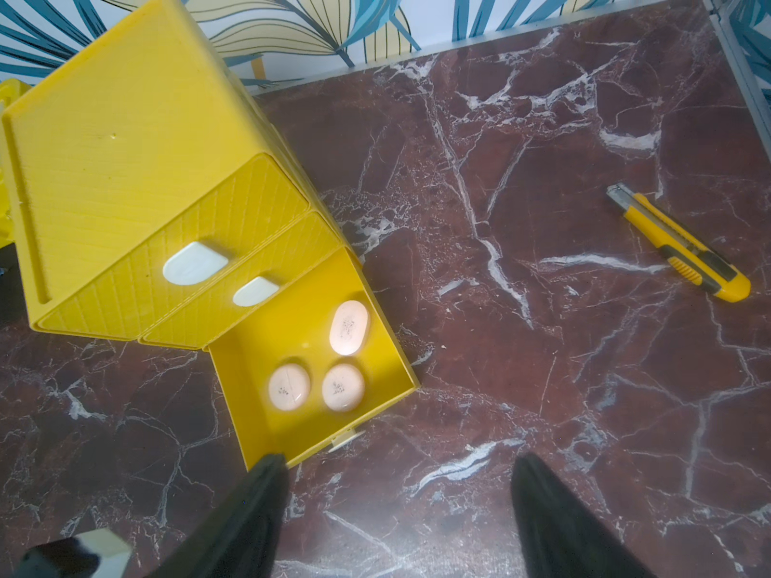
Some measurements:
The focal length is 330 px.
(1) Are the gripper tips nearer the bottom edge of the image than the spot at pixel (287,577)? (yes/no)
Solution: no
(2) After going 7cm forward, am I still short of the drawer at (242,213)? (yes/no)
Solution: yes
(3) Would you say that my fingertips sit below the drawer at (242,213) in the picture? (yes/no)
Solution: yes
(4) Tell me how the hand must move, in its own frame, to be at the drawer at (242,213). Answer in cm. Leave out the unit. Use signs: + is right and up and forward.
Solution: (-11.5, 2.4, 17.2)
